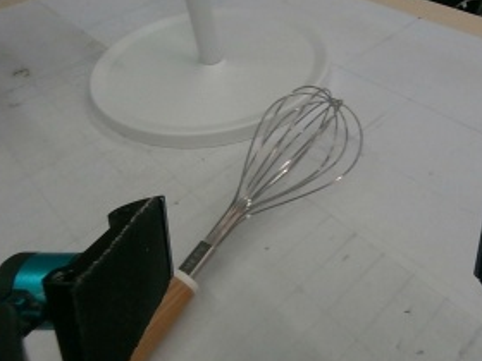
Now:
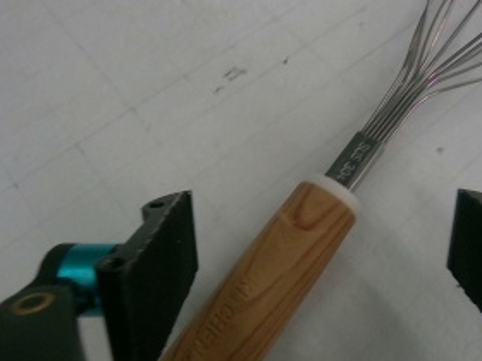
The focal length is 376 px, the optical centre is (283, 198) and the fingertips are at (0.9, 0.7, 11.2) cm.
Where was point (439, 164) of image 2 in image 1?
[265, 257]
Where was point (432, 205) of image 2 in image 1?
[257, 283]
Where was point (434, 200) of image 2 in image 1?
[259, 279]
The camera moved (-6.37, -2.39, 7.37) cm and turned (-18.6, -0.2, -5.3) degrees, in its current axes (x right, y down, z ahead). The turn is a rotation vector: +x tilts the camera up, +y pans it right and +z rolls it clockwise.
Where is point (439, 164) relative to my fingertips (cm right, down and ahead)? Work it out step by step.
Match in image 1: (265, 257)
Lens distortion: small
With the camera's turn undone = (265, 257) rotated by (18.6, 0.2, 5.3) degrees = (267, 132)
Shift in x = 267 - 439 = -172 px
Pixels from centre = 267 - 283 = -16 px
Depth = (focal length × move right - pixels from centre × move ahead) / shift = (376 × (-6.37) - (-16) × 7.37) / (-172) = (-2395.12 - (-117.92)) / (-172) = -2277.2 / (-172) = 13.2 cm
Right of the camera = (x - centre x) × depth / focal length = (439 - 283) × 13.2 / 376 = 5.5 cm
Down from the camera = (y - centre y) × depth / focal length = (164 - 198) × 13.2 / 376 = -1.2 cm
Offset = (right, down, depth) - fingertips = (5.5, -1.2, 13.2) - (0.9, 0.7, 11.2) = (4.6, -1.9, 2.0) cm
Between the fingers? no
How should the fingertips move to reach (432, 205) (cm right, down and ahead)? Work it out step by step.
Match in image 1: (257, 283)
Lens distortion: small
With the camera's turn undone = (257, 283) rotated by (18.6, 0.2, 5.3) degrees = (257, 157)
Shift in x = 257 - 432 = -175 px
Pixels from centre = 257 - 283 = -26 px
Depth = (focal length × move right - pixels from centre × move ahead) / shift = (376 × (-6.37) - (-26) × 7.37) / (-175) = (-2395.12 - (-191.62)) / (-175) = -2203.5 / (-175) = 12.6 cm
Right of the camera = (x - centre x) × depth / focal length = (432 - 283) × 12.6 / 376 = 5.0 cm
Down from the camera = (y - centre y) × depth / focal length = (205 - 198) × 12.6 / 376 = 0.2 cm
Offset = (right, down, depth) - fingertips = (5.0, 0.2, 12.6) - (0.9, 0.7, 11.2) = (4.1, -0.5, 1.4) cm
Between the fingers? maybe
